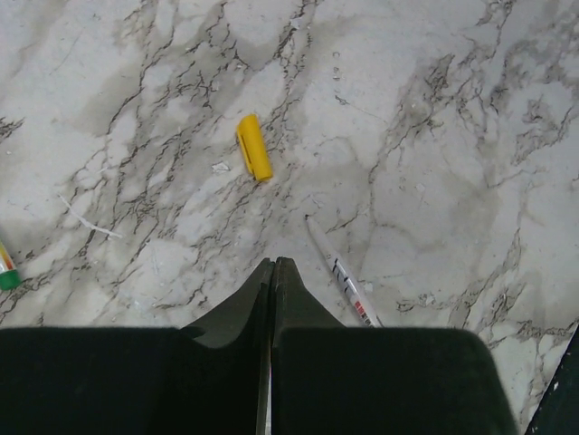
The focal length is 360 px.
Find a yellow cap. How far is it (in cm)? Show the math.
Location: (250, 136)
Edge pixels: (244, 117), (262, 181)
Size in the image = √((262 - 244)² + (181 - 117)²) = 66 px
Real size ≈ 4.2 cm
Depth = focal length · real size / size in the image = 360 · 4.2 / 66 = 22.9 cm
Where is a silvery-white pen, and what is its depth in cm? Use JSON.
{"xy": [348, 285], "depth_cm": 22.4}
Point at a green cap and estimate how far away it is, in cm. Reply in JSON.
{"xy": [11, 281], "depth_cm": 18.2}
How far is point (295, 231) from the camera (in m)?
0.229
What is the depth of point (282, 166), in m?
0.234
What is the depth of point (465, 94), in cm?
27.9
